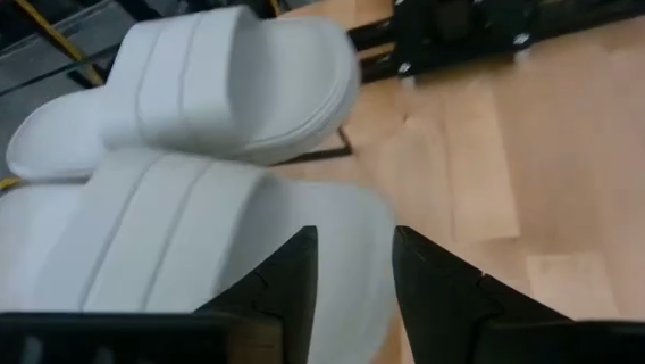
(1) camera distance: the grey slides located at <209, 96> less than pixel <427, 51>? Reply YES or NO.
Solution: YES
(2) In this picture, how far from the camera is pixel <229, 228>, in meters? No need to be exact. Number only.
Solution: 0.14
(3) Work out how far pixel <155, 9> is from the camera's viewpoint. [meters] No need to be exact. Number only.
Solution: 2.36
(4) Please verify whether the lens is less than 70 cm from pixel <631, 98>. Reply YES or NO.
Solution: YES
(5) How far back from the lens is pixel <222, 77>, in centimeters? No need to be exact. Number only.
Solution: 18
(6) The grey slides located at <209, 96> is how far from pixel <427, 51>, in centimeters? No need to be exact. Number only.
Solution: 25
